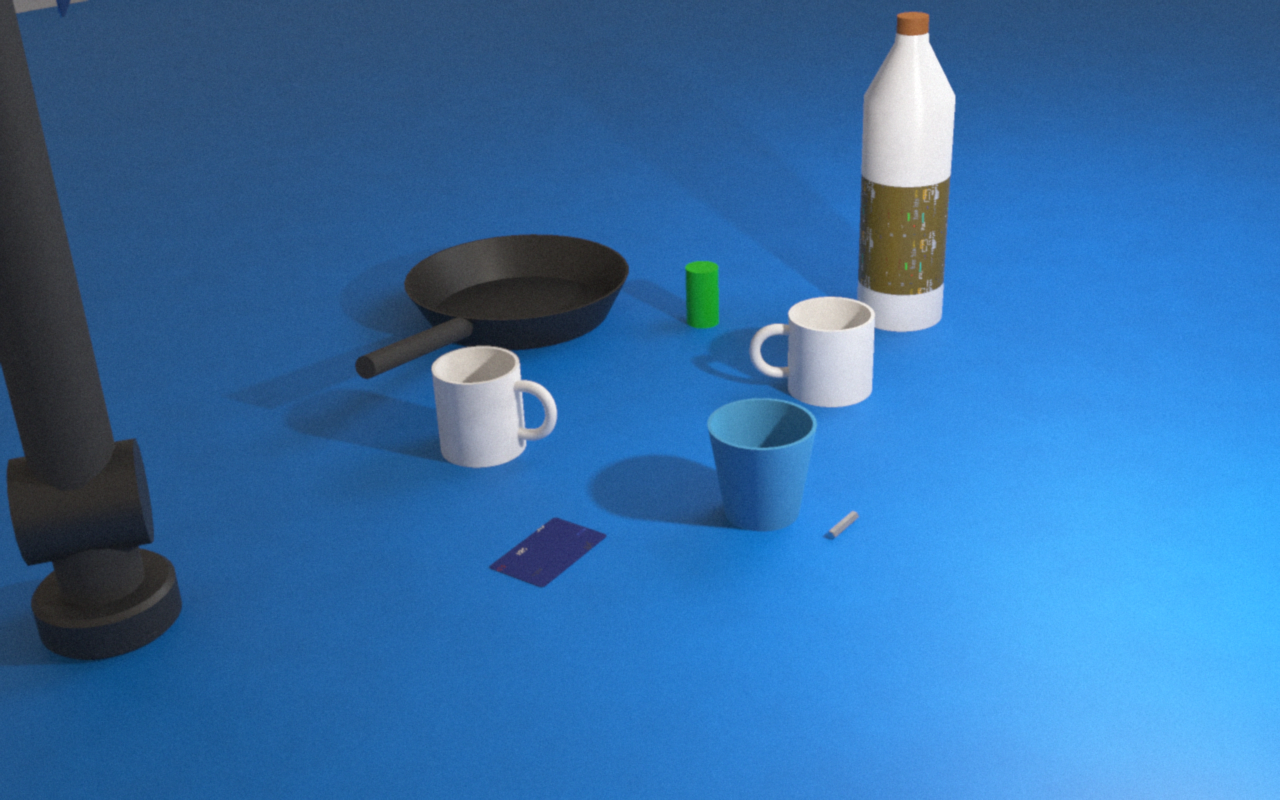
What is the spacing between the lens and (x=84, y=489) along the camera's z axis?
3.264ft

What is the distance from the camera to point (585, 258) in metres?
1.62

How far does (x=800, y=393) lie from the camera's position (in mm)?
1347

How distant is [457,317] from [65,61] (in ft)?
5.31

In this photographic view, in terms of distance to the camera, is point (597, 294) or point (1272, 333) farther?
point (597, 294)

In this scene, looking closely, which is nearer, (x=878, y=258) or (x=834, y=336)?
(x=834, y=336)

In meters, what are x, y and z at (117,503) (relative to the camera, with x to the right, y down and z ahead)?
(-0.362, 0.072, 0.999)

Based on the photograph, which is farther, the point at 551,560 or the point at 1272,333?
the point at 1272,333

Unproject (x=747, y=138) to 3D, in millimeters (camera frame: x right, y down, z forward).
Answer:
(156, -379, 2091)

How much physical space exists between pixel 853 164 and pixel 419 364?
780 millimetres

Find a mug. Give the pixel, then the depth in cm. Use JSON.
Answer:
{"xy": [485, 407], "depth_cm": 123.7}

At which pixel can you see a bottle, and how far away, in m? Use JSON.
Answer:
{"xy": [905, 183], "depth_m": 1.408}

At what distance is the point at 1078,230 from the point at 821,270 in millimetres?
330

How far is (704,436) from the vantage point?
1.30 metres

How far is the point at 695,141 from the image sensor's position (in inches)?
82.21

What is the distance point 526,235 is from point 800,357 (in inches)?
17.46

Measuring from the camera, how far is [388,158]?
207.2cm

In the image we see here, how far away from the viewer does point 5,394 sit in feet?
4.69

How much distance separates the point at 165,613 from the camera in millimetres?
1053
